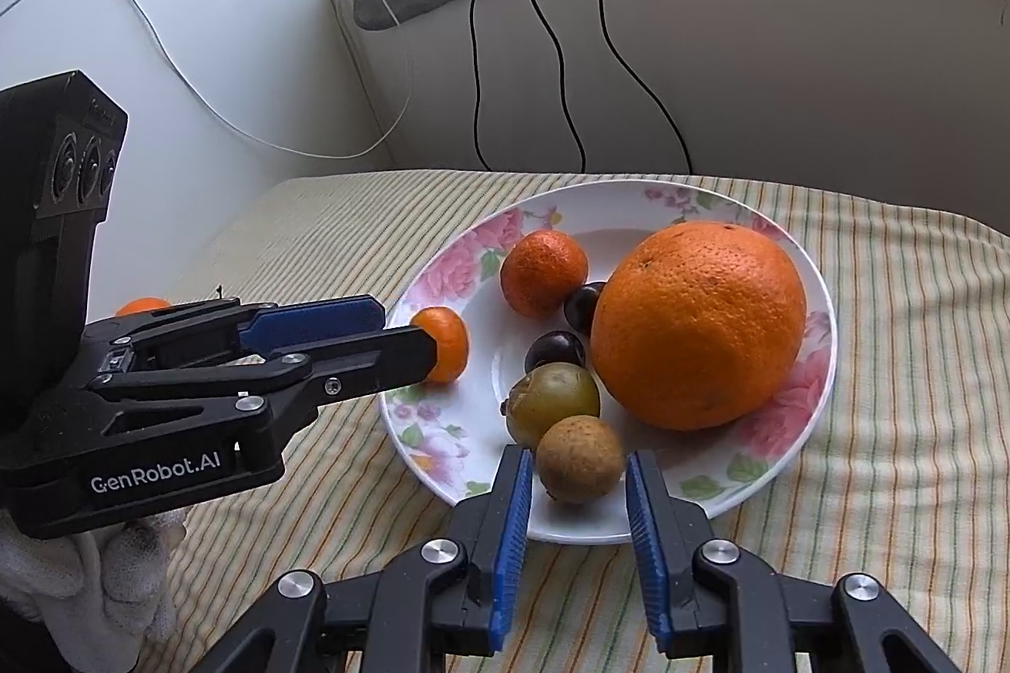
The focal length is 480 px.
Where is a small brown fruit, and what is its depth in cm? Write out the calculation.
Position in the image: (581, 461)
Endpoints: (565, 418), (593, 500)
Span in pixels = √((593 − 565)² + (500 − 418)²) = 87 px
True span ≈ 2.4 cm
Distance from the camera = focal length × true span ÷ span in pixels = 480 × 2.4 ÷ 87 = 13.2 cm
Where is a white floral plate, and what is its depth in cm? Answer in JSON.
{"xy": [448, 433], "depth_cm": 16.4}
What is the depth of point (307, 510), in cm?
17.3
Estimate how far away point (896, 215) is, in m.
0.222
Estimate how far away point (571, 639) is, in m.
0.127
